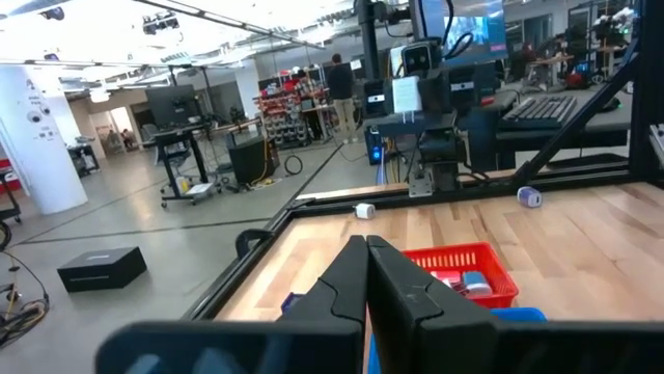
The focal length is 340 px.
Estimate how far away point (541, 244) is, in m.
0.505
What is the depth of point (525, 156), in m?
0.928
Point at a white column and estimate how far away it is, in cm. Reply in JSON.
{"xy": [247, 73], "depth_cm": 520.2}
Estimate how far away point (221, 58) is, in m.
5.079
